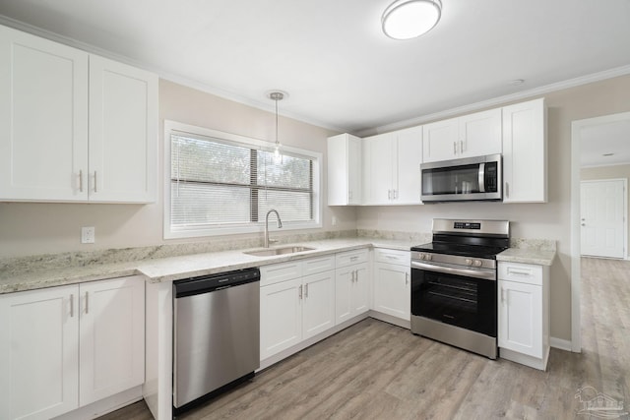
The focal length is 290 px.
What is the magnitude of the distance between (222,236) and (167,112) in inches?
49.0

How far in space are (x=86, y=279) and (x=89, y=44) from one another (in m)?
1.68

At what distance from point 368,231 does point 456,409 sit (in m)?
2.62

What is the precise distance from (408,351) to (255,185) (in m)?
2.31

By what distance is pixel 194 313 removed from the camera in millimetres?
1940

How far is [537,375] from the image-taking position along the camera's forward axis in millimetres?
2346

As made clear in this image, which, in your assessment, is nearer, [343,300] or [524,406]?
[524,406]

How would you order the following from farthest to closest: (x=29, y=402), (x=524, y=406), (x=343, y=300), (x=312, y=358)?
1. (x=343, y=300)
2. (x=312, y=358)
3. (x=524, y=406)
4. (x=29, y=402)

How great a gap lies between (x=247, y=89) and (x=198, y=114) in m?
0.54

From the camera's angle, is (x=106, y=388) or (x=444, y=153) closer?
(x=106, y=388)

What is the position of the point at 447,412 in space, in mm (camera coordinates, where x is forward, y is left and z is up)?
(1928, -882, -1351)

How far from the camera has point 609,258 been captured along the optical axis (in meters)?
7.48

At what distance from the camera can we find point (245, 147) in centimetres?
314

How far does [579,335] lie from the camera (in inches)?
107

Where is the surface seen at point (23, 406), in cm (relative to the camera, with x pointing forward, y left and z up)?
(162, 163, -110)

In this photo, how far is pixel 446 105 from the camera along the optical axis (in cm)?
337

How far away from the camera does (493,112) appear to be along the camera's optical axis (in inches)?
114

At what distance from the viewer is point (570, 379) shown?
89.8 inches

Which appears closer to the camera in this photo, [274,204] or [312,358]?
[312,358]

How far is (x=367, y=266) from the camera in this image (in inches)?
138

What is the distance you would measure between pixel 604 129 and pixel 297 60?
495 cm

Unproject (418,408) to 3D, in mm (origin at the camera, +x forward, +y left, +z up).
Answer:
(1968, -706, -1352)

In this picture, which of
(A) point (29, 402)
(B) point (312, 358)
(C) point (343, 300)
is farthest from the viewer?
(C) point (343, 300)
